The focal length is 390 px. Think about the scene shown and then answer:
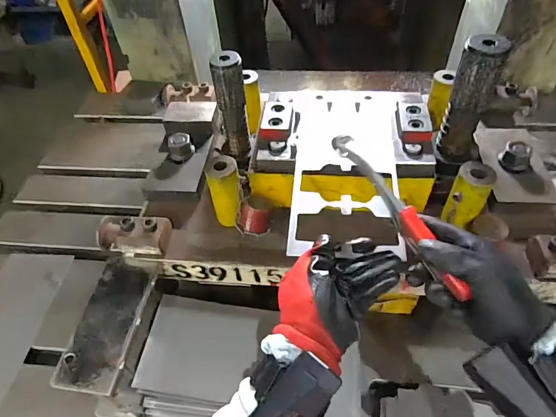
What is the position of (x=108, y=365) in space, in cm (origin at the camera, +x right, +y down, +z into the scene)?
(-18.6, 17.3, 42.8)

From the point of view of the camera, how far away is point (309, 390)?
265 mm

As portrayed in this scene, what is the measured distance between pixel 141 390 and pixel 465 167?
45.9 cm

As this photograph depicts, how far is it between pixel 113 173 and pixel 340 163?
546 mm

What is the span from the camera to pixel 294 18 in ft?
6.881

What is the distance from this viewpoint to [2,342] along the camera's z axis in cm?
60.1

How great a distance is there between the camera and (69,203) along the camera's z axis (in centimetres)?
79.0

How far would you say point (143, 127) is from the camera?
3.118ft

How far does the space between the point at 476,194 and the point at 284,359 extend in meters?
0.294

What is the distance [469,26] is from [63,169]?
100.4cm

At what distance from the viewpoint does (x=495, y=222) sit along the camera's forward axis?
48.3 centimetres

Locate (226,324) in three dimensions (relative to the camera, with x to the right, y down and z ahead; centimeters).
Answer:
(-7.1, 16.0, 53.7)

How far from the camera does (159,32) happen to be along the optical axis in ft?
2.998

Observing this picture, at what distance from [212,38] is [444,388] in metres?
1.005

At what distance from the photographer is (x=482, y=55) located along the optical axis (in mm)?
439

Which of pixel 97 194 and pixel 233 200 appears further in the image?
pixel 97 194

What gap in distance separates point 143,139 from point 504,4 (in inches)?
32.50

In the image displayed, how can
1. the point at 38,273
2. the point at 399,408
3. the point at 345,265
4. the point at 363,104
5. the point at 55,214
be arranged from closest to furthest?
the point at 345,265 < the point at 399,408 < the point at 363,104 < the point at 38,273 < the point at 55,214

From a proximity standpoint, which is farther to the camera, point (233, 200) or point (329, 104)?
point (329, 104)

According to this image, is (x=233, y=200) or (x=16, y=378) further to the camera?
(x=16, y=378)

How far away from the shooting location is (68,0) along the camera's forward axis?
1.008 m

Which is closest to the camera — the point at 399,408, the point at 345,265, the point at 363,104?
the point at 345,265

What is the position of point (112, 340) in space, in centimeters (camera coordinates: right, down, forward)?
(-18.6, 14.9, 43.8)
